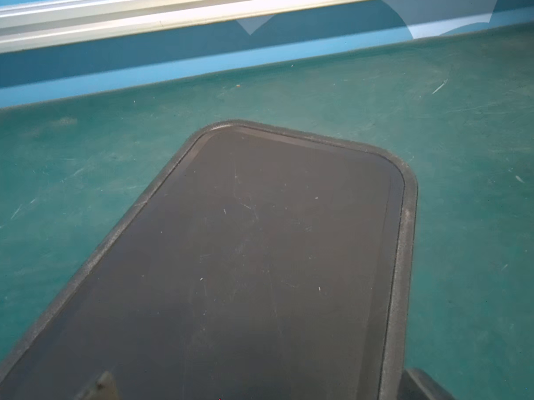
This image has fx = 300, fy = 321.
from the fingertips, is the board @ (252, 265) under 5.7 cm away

no

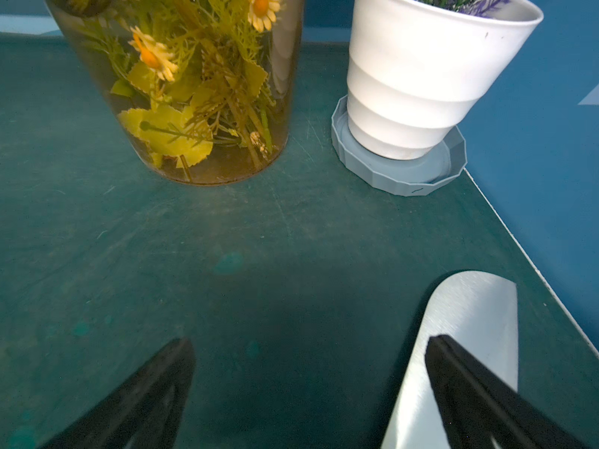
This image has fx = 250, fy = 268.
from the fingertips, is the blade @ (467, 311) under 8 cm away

no

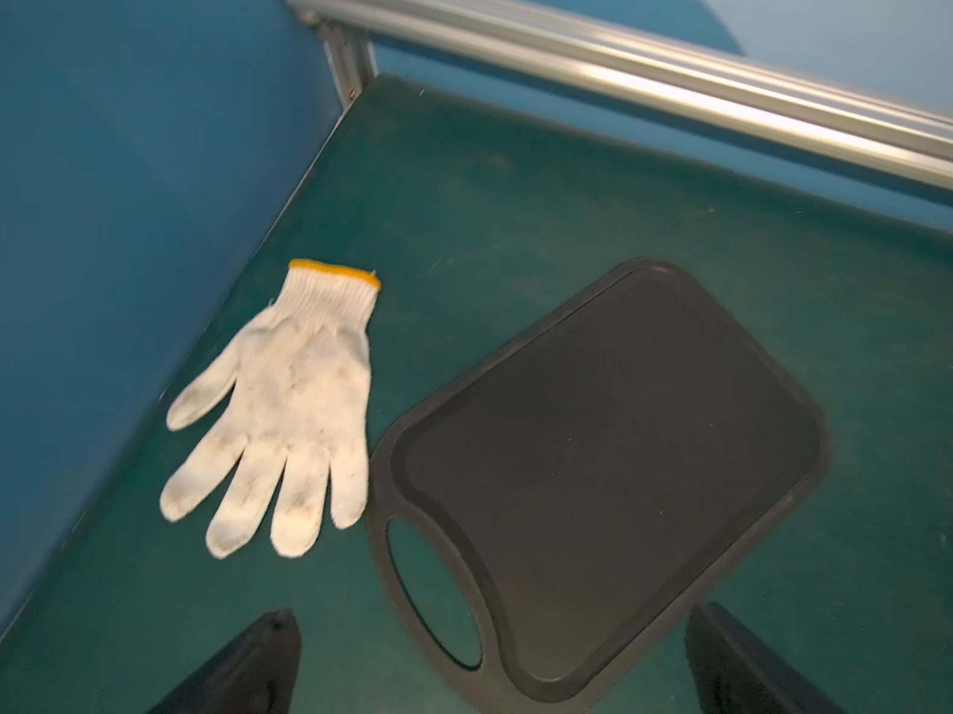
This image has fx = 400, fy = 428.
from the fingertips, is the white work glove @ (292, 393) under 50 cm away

yes

